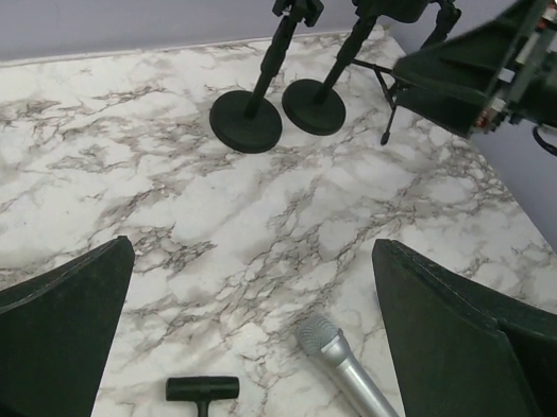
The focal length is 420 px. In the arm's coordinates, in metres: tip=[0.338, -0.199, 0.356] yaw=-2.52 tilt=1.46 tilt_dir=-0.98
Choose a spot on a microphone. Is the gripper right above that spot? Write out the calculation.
Microphone: at (323, 341)
Going straight down, the gripper lands at: (156, 390)
Error right in the image ~ 0.166 m
Error up in the image ~ 0.052 m
Image right, in the arm's axes = (cos(yaw), sin(yaw)) = (cos(-2.52), sin(-2.52)) = (-0.813, -0.582)
Image up, in the arm's axes = (-sin(yaw), cos(yaw)) = (0.582, -0.813)
Move = error right * image right + error up * image up = 0.166 * (-0.813, -0.582) + 0.052 * (0.582, -0.813) = (-0.105, -0.139) m
Goal = tip + move = (0.338, -0.199) + (-0.105, -0.139) = (0.233, -0.338) m
Length of the move = sqrt((-0.105)**2 + (-0.139)**2) = 0.174 m
Lined up (within 0.02 m)? 0.174 >= 0.02, so no
